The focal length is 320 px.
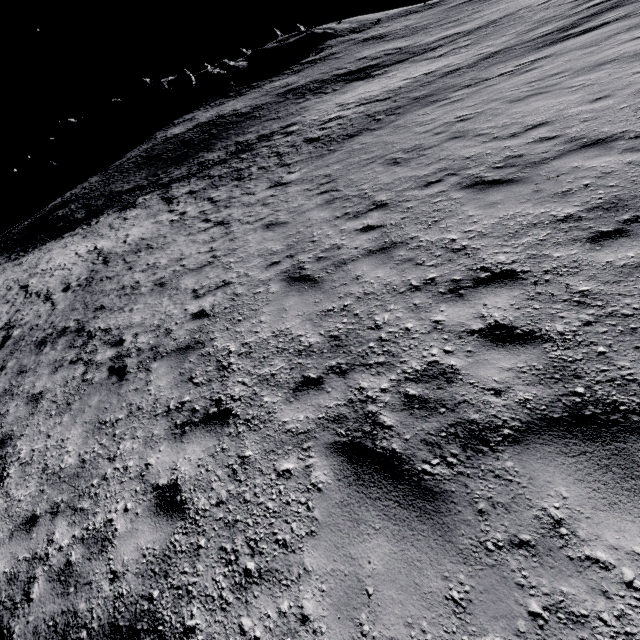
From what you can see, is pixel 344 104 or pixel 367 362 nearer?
pixel 367 362

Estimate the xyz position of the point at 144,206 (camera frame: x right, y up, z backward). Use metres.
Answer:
(-12.29, 7.95, -22.41)

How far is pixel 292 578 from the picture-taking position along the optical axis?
2527mm

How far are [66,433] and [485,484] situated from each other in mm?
6419

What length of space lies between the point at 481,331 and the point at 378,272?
2.18m

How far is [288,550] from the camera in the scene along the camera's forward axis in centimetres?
269

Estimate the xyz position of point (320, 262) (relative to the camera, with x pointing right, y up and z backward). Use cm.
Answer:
(1, 118, -655)

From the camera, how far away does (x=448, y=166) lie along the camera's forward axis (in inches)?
304

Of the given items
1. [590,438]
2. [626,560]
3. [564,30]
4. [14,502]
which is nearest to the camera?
[626,560]

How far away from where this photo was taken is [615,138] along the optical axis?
5602 millimetres

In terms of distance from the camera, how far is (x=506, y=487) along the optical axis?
2.41 meters

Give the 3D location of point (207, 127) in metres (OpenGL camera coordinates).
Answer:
(-12.59, 21.54, -35.81)

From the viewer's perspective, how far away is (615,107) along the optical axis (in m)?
6.54

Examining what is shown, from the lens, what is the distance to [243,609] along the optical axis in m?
2.50

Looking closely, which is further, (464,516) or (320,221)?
(320,221)

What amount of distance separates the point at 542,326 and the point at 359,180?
7.79 m

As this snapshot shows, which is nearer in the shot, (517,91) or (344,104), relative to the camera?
(517,91)

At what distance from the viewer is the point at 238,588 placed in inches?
103

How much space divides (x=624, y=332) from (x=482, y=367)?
1.24 meters

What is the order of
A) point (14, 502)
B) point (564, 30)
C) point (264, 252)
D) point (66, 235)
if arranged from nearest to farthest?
point (14, 502), point (264, 252), point (564, 30), point (66, 235)

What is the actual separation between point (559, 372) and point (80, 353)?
971 cm

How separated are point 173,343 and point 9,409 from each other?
4.41 meters

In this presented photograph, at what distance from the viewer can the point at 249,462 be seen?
3.53 meters
